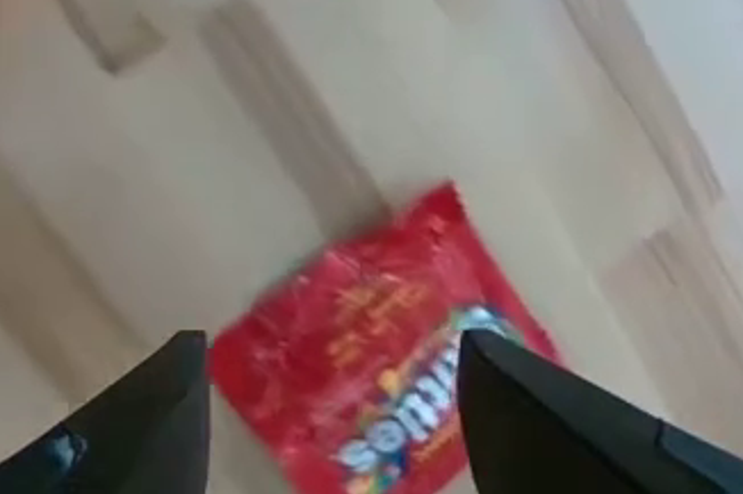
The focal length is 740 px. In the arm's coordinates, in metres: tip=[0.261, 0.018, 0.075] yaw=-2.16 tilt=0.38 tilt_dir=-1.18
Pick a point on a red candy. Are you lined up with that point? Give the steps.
Red candy: pixel (336, 360)
Going straight down, the gripper lands at: (254, 298)
Offset right in the image ≈ 0.022 m
Offset up in the image ≈ -0.017 m
Image right, in the arm's axes = (cos(yaw), sin(yaw)) = (cos(-2.16), sin(-2.16)) = (-0.556, -0.831)
Image up, in the arm's axes = (-sin(yaw), cos(yaw)) = (0.831, -0.556)
Move = offset right × image right + offset up × image up = 0.022 × (-0.556, -0.831) + (-0.017) × (0.831, -0.556) = (-0.026, -0.009) m
New position = tip + move = (0.261, 0.018) + (-0.026, -0.009) = (0.235, 0.009) m
Distance to move = √((-0.026)² + (-0.009)²) = 0.028 m
Lined up (within 0.02 m)? 0.028 ≥ 0.02, so no
